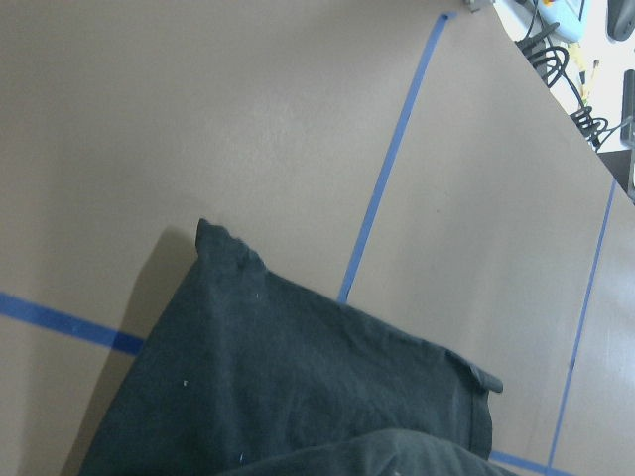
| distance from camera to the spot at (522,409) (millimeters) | 513 |
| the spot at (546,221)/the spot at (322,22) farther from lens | spot at (546,221) |
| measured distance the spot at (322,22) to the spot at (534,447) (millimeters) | 509 |
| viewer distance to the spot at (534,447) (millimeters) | 533 |
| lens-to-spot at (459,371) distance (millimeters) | 414 |
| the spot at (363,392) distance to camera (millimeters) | 353 |
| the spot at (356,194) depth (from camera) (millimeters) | 356 |
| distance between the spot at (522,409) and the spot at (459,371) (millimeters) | 158 |
